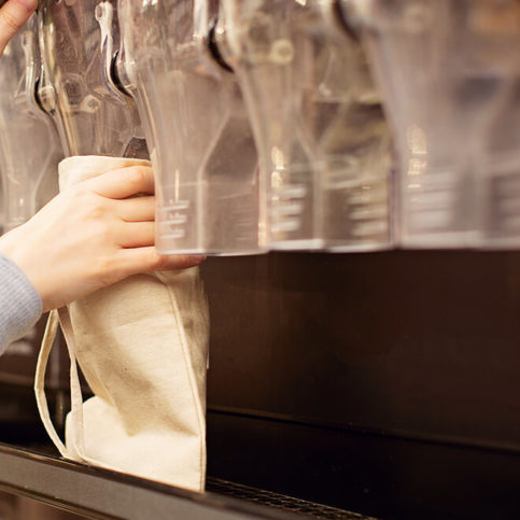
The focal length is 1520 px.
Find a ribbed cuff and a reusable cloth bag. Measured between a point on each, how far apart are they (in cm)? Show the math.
Ribbed cuff: pixel (1, 287), depth ≈ 114.7 cm
Reusable cloth bag: pixel (132, 368), depth ≈ 121.2 cm
Offset in the image plane ≈ 11.9 cm
Depth offset = 121.2 - 114.7 = 6.5 cm
Distance = sqrt(offset in the image plane^2 + depth offset^2) = sqrt(11.9^2 + 6.5^2) = 13.6 cm
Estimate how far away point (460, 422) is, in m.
1.204
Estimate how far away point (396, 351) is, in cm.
124.3
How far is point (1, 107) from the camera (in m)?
1.400
